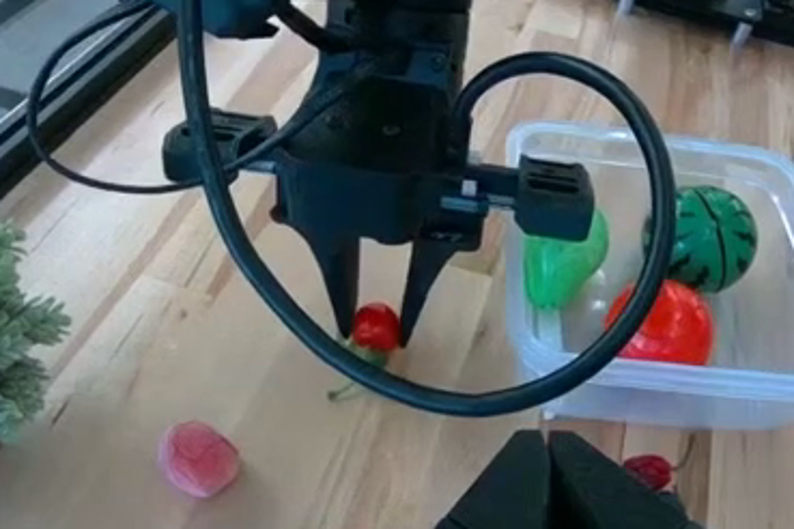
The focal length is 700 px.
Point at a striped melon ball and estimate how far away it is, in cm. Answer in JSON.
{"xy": [711, 233], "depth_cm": 36.1}
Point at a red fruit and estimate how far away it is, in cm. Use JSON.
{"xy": [670, 327], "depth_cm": 33.5}
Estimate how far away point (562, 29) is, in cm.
59.0
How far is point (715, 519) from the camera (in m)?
0.325
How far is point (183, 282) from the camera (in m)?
0.366
